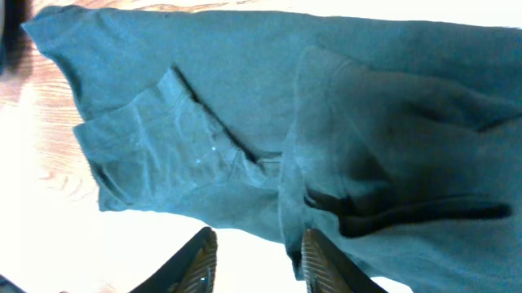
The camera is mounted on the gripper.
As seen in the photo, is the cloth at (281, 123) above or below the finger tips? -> above
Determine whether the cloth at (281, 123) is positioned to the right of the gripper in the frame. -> yep
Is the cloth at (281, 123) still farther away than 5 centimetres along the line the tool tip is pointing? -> yep
